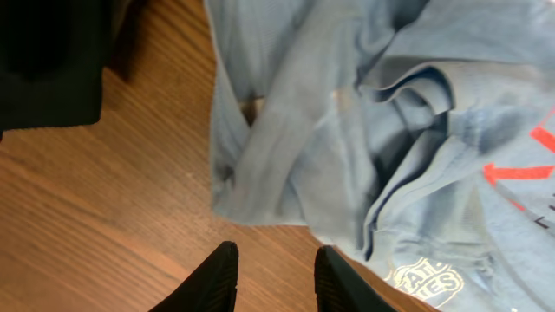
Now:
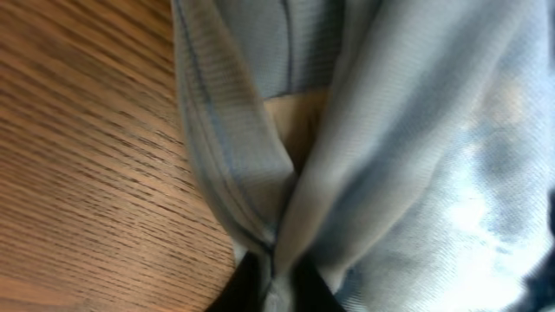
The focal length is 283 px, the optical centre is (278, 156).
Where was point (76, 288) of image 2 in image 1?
hidden
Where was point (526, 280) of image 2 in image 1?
out of view
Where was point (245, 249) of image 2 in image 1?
on the gripper
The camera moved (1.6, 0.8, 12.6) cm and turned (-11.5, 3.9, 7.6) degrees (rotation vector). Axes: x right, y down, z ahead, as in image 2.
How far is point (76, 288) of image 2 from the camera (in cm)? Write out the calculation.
Same point in image 1: hidden, so can't triangulate
Depth ≈ 10.5 cm
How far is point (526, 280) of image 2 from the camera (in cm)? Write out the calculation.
Same point in image 1: out of view, so can't triangulate
Depth ≈ 11.5 cm
